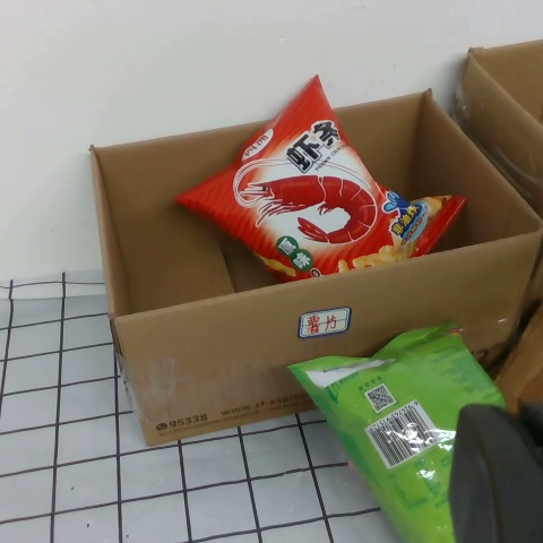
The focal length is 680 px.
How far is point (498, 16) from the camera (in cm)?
61.1
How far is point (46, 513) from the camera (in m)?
0.51
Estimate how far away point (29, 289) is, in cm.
66.9
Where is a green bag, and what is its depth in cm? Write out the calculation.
Location: (390, 420)
Endpoints: (355, 465), (488, 378)
Span in pixels = √((488 - 355)² + (465 - 378)²) = 159 px
Actual span ≈ 10.3 cm
Depth = focal length × actual span / span in pixels = 680 × 10.3 / 159 = 44.1 cm
